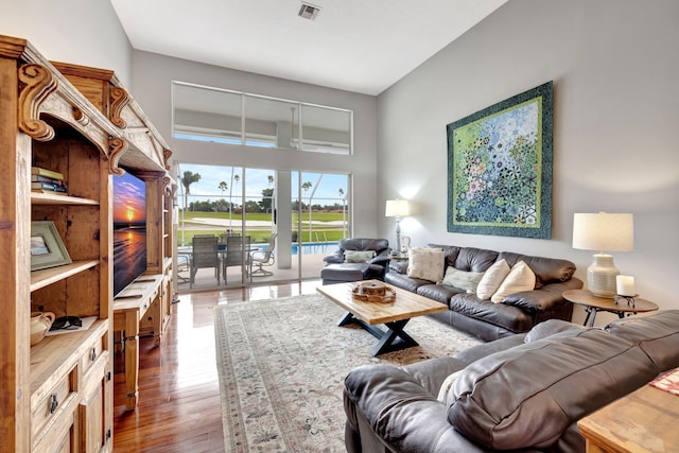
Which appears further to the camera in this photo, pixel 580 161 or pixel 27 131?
pixel 580 161

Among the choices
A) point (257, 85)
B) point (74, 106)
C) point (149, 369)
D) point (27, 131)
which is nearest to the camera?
point (27, 131)

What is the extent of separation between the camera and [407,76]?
5.50 meters

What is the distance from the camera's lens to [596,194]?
2.84 metres

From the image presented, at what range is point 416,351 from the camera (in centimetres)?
275

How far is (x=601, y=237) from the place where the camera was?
89.5 inches

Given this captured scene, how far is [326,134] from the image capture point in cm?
625

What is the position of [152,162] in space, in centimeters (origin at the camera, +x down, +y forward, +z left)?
(-57, 261, 167)

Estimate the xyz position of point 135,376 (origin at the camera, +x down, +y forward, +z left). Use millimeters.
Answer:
(1018, 1996, 1390)

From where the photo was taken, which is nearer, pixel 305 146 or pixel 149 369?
pixel 149 369

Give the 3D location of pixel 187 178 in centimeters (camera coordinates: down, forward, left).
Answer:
(-84, 514, 267)

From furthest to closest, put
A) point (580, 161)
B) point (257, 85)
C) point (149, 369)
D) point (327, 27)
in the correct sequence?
point (257, 85) → point (327, 27) → point (580, 161) → point (149, 369)

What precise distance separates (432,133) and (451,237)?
1.79 metres

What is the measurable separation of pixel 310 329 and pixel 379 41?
4235 millimetres

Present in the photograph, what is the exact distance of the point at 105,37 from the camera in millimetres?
3424

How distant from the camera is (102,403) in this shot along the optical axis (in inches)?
58.5

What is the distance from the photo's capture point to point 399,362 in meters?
2.56

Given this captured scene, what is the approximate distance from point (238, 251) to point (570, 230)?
4.95 metres

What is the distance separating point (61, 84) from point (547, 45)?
4228 millimetres

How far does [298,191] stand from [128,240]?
3.72 m

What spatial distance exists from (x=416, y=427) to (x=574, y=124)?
3.45m

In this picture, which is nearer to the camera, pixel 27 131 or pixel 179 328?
pixel 27 131

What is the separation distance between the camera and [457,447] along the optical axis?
777mm
